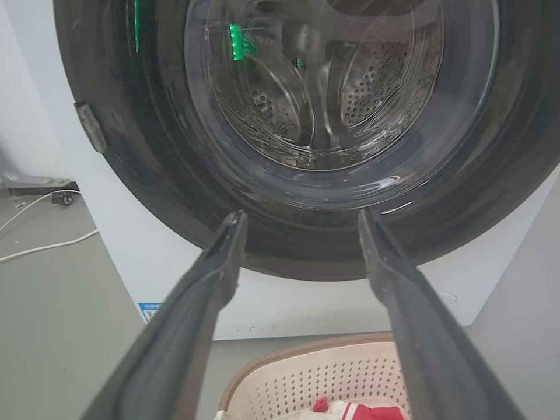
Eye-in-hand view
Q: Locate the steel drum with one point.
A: (369, 94)
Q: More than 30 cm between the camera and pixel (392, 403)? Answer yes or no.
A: yes
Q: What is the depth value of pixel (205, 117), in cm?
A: 32.6
